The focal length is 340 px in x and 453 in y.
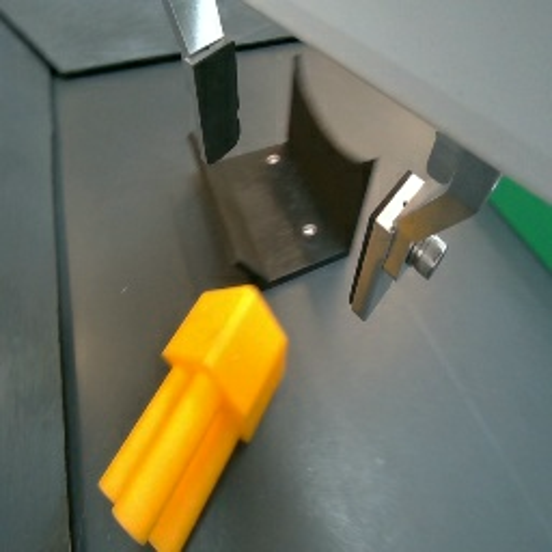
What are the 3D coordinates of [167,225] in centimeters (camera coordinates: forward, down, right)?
(29.0, -3.3, -8.9)

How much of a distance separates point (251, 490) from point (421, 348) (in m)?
0.145

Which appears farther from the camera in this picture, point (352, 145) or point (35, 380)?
point (352, 145)

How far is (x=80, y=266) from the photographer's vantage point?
26.4 centimetres

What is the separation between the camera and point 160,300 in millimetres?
254

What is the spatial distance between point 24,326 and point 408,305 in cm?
27.0

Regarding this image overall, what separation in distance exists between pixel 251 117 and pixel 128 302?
210mm

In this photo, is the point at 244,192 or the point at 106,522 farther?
the point at 244,192

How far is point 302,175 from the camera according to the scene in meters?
0.320

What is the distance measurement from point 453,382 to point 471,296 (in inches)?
2.67

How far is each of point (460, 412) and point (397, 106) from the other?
0.949ft

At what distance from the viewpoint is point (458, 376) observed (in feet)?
0.786

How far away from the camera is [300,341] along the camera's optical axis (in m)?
0.245

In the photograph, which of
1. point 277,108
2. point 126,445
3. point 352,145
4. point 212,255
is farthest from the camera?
point 277,108

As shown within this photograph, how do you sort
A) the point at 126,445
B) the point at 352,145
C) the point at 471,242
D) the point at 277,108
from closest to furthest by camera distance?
1. the point at 126,445
2. the point at 471,242
3. the point at 352,145
4. the point at 277,108

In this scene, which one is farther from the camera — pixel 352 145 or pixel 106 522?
pixel 352 145

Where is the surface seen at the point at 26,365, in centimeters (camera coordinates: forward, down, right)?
(19.8, 4.0, -14.4)

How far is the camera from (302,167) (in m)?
0.320

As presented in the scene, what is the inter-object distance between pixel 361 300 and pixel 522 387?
17.9cm

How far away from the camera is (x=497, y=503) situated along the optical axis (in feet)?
0.658

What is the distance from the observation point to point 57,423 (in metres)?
0.194

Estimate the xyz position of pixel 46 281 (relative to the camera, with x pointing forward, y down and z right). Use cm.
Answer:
(23.7, 0.3, -15.9)

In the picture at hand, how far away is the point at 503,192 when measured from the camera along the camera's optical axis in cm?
31.8
